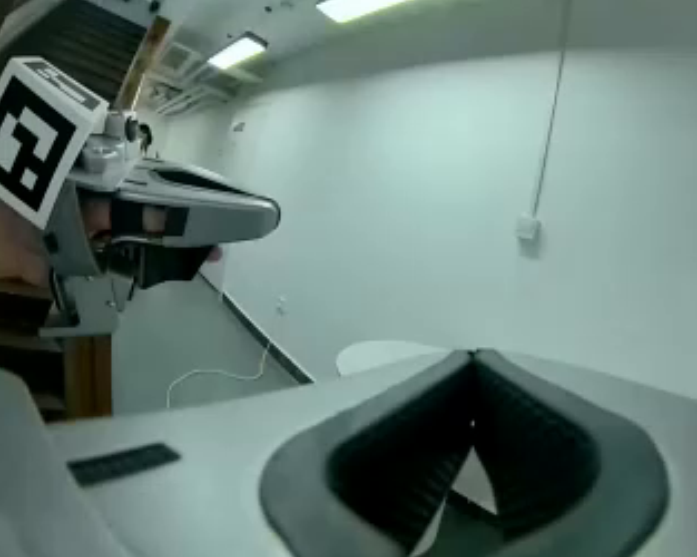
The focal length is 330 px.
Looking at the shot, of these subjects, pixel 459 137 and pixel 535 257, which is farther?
pixel 459 137

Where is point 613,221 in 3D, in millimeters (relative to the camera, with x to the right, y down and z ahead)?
(932, -157, 945)

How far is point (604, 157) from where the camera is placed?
3.107ft

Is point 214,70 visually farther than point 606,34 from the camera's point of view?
Yes

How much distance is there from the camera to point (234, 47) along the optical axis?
2399mm

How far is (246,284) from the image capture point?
10.318 ft

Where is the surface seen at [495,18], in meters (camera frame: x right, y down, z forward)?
(0.691, -1.346, 1.287)

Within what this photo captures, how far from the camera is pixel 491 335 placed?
1357 millimetres

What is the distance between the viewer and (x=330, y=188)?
88.28 inches

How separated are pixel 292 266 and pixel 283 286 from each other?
0.591ft

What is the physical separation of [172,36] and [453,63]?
321.1cm

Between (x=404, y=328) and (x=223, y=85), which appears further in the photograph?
(x=223, y=85)

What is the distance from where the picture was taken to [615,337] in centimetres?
96.4

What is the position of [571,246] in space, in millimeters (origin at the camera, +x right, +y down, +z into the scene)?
(819, -84, 1077)

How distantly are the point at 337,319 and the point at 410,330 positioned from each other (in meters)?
0.569

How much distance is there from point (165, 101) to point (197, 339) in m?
4.479

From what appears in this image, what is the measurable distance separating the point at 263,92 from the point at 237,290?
201.6cm

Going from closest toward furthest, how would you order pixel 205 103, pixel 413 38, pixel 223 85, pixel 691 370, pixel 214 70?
pixel 691 370 < pixel 413 38 < pixel 214 70 < pixel 223 85 < pixel 205 103

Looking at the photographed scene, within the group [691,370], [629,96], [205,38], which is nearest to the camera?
[691,370]

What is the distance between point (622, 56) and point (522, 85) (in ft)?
1.567

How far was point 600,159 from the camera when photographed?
96.1 centimetres

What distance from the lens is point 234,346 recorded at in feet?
9.547

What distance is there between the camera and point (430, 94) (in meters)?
1.618
